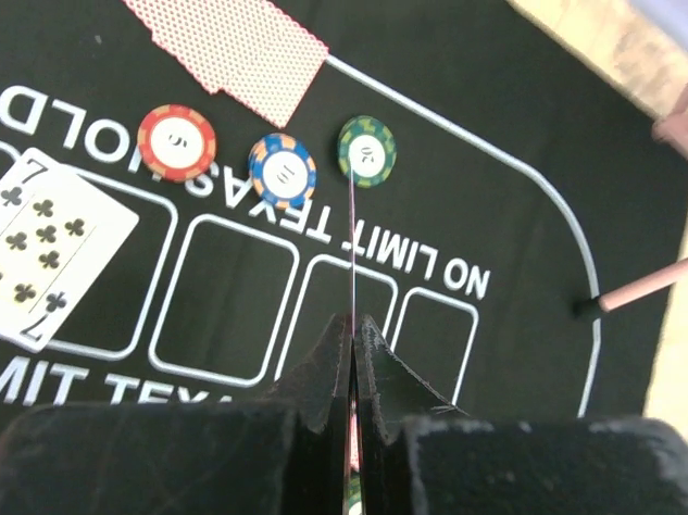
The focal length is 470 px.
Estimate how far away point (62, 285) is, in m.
0.250
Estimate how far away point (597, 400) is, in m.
0.448
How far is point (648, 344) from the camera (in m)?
0.480
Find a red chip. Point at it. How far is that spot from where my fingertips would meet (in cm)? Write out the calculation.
Where the fingertips would meet: pixel (351, 350), depth ~ 14.8 cm
Red chip: pixel (177, 143), depth ~ 25.5 cm
Ahead = object depth - fingertip depth = 25.5 - 14.8 = 10.7 cm
Right of the fingertips ~ -9.6 cm
Down from the fingertips ~ -9.3 cm
Straight-line distance = sqrt(ahead**2 + right**2 + down**2) = sqrt(10.7**2 + (-9.6)**2 + (-9.3)**2) = 17.1 cm
